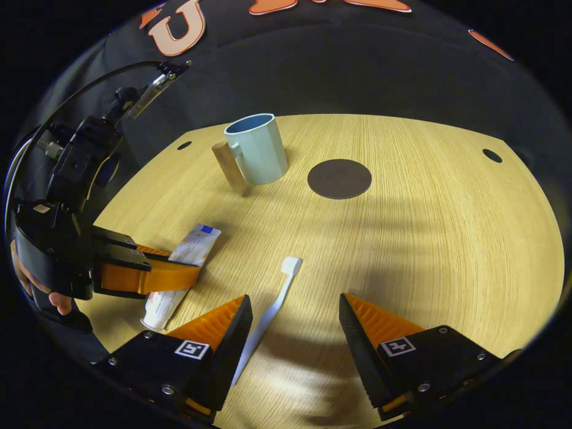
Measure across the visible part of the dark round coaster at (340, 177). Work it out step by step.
True span: about 9.1 cm
Edges: (307, 179), (371, 179)
Span in the image = 371 - 307 = 64 px
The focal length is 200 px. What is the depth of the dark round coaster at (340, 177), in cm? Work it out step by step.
Distance from the camera = focal length * true span / span in the image = 200 * 9.1 / 64 = 28.4 cm
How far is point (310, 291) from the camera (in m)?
0.171
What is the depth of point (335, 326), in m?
0.142
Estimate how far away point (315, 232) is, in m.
0.216
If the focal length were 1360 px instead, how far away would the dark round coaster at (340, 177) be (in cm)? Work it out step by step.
Distance from the camera = focal length * true span / span in the image = 1360 * 9.1 / 64 = 193.4 cm
